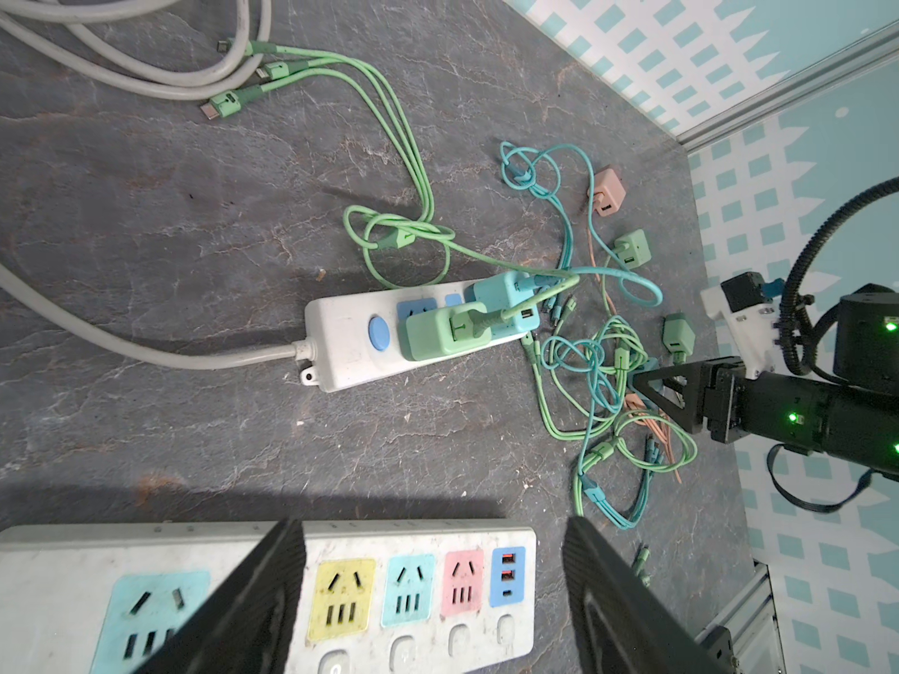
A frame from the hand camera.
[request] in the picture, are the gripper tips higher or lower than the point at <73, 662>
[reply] higher
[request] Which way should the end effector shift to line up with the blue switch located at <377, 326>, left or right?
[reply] left
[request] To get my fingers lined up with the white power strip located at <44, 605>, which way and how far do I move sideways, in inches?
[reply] left: 5.5 inches
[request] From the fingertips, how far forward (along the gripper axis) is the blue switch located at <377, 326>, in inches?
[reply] 5.8 inches
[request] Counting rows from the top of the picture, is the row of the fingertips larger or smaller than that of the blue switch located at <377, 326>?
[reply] larger
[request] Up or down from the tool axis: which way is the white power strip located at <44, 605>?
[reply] down
